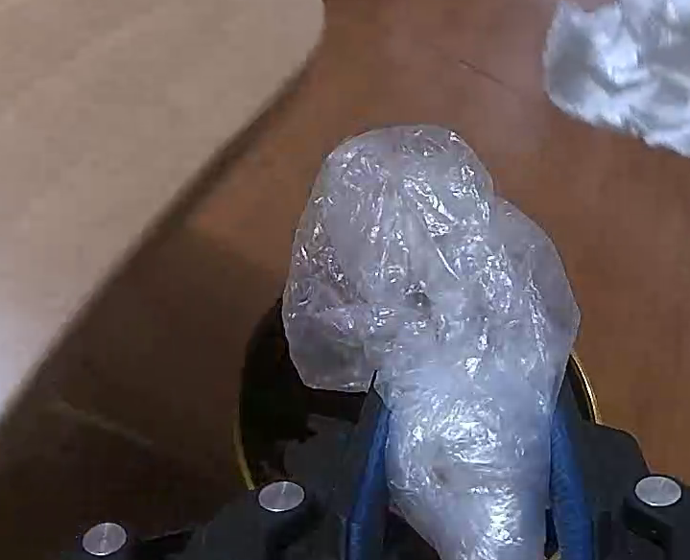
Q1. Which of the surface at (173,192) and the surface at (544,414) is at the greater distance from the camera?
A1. surface at (173,192)

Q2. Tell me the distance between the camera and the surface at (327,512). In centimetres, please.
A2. 8.0

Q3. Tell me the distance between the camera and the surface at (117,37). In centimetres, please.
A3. 20.9

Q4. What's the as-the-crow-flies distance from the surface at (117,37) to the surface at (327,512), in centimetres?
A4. 20.2

